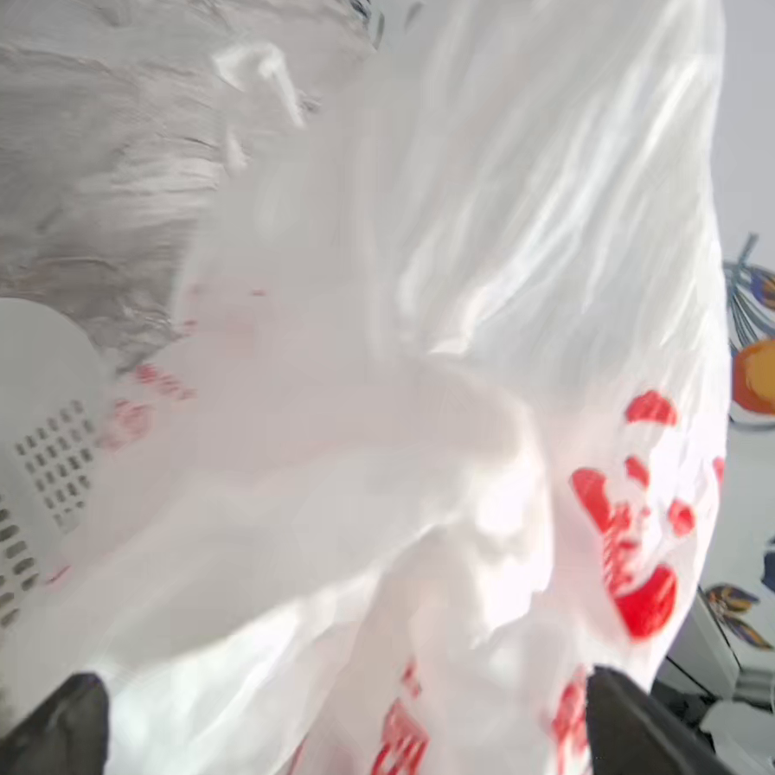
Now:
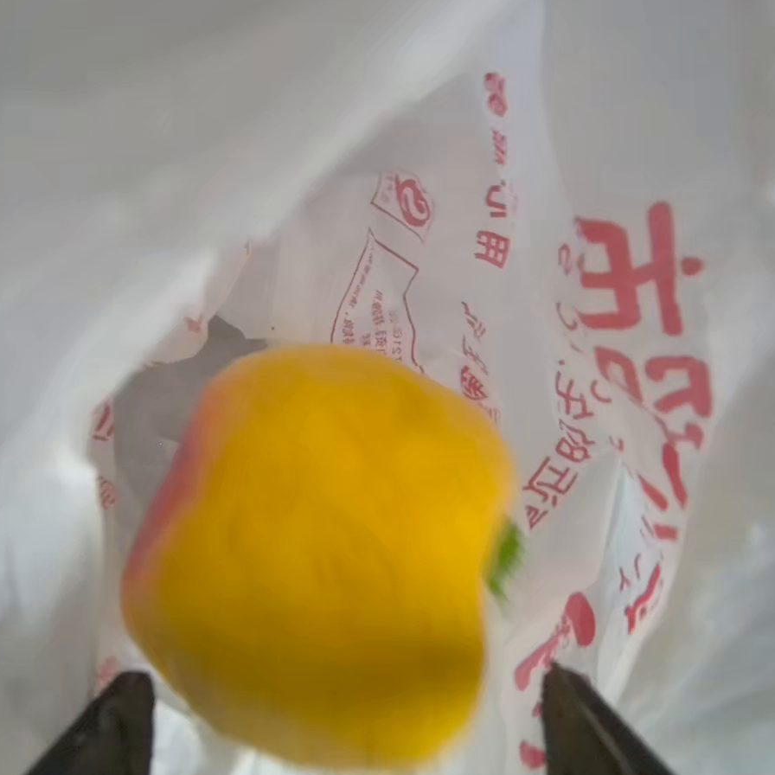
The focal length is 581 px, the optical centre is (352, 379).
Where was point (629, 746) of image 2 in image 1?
on the gripper
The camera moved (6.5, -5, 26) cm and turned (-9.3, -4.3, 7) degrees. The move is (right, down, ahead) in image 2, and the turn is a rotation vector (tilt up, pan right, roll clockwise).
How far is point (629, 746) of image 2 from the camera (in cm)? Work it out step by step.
Same point in image 1: it moves with the camera, so can't triangulate
Depth ≈ 7.5 cm
